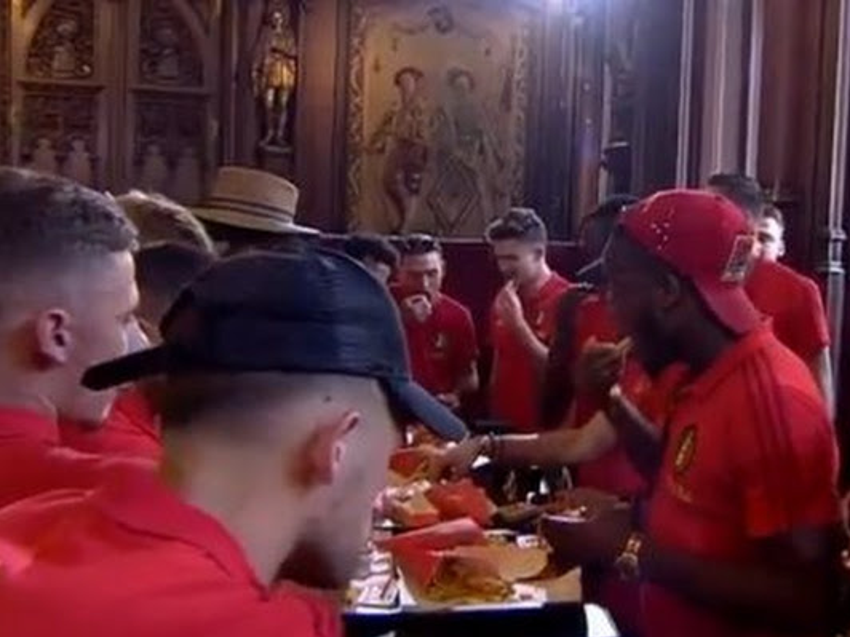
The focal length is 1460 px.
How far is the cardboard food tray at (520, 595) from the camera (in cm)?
266.6
